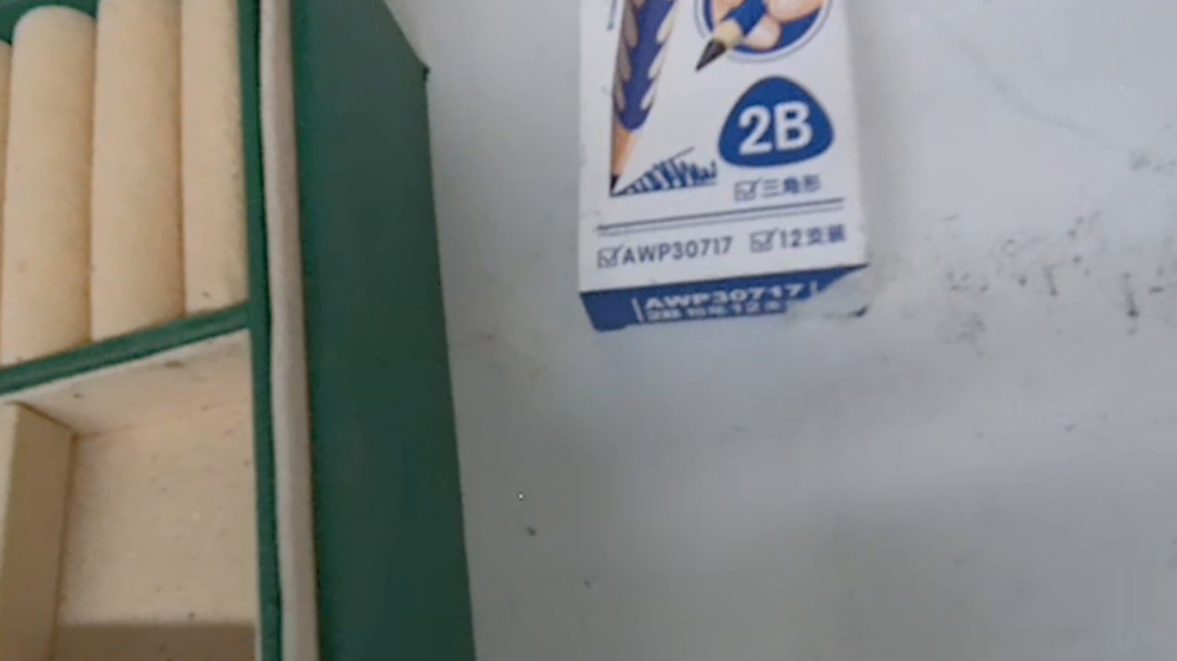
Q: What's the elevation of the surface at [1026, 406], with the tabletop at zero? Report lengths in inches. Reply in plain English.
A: Its height is 0.0 inches.
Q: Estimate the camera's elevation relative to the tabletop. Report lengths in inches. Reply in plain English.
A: It's 7.5 inches up.
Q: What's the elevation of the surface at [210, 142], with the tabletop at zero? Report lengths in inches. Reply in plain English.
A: It's 2.2 inches up.
